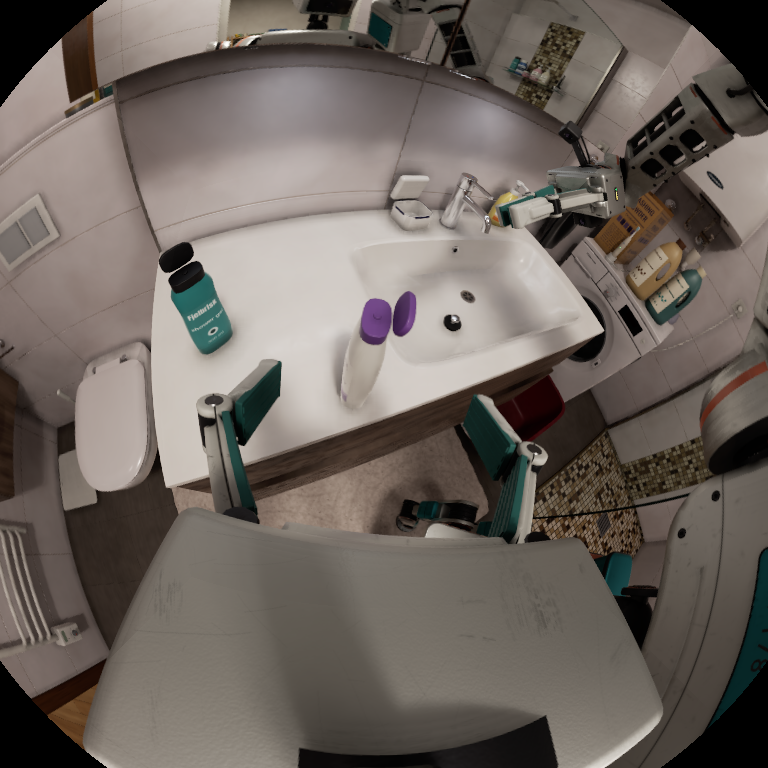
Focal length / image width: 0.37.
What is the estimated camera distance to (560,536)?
1229 mm

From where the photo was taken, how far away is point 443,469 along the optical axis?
1.26 m

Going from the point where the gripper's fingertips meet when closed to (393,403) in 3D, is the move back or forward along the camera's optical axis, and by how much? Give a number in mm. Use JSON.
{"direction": "forward", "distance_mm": 253}

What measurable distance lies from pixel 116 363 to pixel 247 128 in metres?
0.90

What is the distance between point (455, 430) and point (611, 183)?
4.113ft

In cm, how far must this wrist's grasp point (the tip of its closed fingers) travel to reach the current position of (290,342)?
30.4

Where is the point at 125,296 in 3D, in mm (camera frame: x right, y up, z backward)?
(-826, 279, -615)

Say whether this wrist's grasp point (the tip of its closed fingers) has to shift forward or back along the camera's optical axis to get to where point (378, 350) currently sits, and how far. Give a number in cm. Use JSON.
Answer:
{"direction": "forward", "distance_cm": 9.9}

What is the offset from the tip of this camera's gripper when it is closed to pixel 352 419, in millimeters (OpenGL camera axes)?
(-41, -41, -229)

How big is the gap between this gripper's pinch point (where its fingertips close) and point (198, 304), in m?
0.29

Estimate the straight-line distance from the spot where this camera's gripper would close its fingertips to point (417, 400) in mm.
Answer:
270

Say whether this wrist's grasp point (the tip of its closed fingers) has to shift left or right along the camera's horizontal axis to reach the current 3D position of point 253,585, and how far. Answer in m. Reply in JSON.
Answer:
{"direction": "left", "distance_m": 0.017}

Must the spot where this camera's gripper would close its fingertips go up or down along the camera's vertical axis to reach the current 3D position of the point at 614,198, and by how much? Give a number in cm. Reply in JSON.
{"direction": "up", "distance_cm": 24.0}

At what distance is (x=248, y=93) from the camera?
0.26 metres

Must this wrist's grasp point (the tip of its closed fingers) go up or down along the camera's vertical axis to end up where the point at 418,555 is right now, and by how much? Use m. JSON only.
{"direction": "down", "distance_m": 0.023}

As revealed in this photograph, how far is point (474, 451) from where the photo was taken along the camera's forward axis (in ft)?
4.39

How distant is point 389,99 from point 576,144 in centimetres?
36.9

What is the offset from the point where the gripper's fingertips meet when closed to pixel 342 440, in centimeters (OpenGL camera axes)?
(-6.5, -8.4, -29.2)

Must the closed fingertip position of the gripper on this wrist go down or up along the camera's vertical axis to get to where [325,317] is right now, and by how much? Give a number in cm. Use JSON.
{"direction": "up", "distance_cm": 12.1}

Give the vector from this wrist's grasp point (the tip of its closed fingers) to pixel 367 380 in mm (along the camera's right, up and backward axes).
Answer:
(-14, 14, -139)
